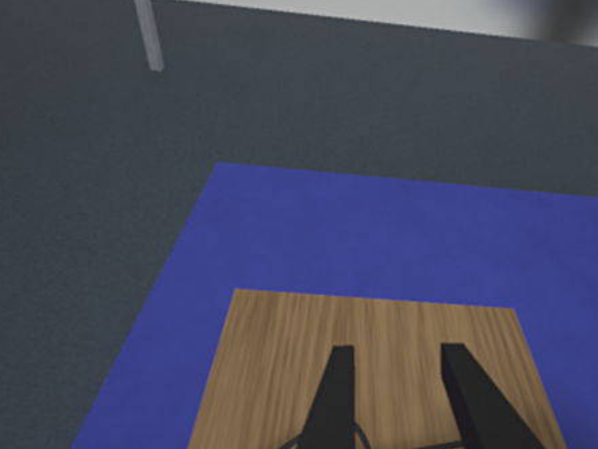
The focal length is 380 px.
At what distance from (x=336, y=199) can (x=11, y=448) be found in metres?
1.048

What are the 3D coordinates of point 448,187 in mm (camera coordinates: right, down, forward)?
(270, -69, 646)

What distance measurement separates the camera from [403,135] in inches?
87.41

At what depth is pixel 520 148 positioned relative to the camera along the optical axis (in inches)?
84.90

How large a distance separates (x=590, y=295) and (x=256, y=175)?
1.754 feet

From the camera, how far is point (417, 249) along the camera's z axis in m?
0.536

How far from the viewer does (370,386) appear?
0.398 m

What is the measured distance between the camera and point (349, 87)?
106.90 inches

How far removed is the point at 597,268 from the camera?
510mm

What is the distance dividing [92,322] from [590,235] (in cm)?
136.8

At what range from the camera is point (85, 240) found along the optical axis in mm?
1572

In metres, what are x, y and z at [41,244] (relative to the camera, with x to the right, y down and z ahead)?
(-0.940, 0.062, 1.556)

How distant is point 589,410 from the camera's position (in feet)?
1.222

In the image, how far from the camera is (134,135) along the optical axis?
2131 millimetres

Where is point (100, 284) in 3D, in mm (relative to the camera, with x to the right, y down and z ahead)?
(-664, 197, 1419)

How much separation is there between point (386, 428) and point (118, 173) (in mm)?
1821
